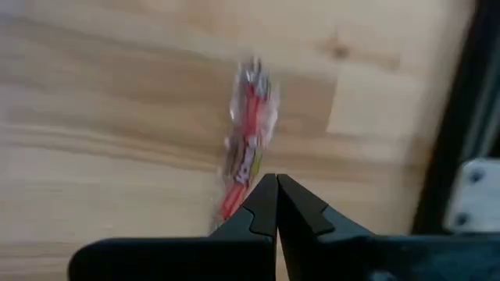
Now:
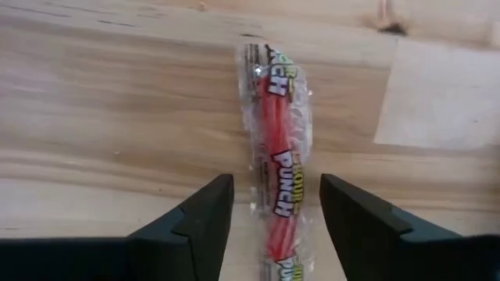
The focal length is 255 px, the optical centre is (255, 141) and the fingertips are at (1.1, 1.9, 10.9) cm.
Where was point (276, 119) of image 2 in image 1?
[253, 113]
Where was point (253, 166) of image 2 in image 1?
[229, 143]
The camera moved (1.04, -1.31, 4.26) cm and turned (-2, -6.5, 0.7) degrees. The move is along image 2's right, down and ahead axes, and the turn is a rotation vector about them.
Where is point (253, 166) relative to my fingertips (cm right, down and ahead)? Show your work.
Match in image 1: (229, 143)
Lens distortion: small
Corrected for the turn = (229, 143) rotated by (2, 6.5, -0.7) degrees = (258, 134)
Shift in y = 134 − 166 = -32 px
Pixels from centre = 134 − 141 = -7 px
Depth = (focal length × move down − pixels from centre × move ahead) / shift = (255 × (-1.31) − (-7) × 4.26) / (-32) = (-334.05 − (-29.82)) / (-32) = -304.23 / (-32) = 9.5 cm
Right of the camera = (x − centre x) × depth / focal length = (253 − 255) × 9.5 / 255 = -0.1 cm
Down from the camera = (y − centre y) × depth / focal length = (166 − 141) × 9.5 / 255 = 0.9 cm
Offset = (right, down, depth) − fingertips = (-0.1, 0.9, 9.5) − (1.1, 1.9, 10.9) = (-1.2, -1.0, -1.4) cm
If I closed now, would that point be between the fingertips? maybe
